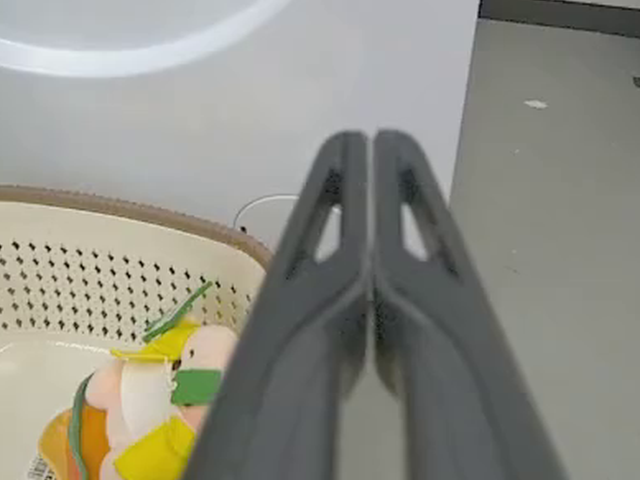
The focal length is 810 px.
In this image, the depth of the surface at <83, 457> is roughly 561 millimeters.
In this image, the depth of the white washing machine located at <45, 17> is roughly 566 millimeters.
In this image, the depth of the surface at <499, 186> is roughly 840 millimeters.
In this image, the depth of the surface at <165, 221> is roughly 601 millimeters.
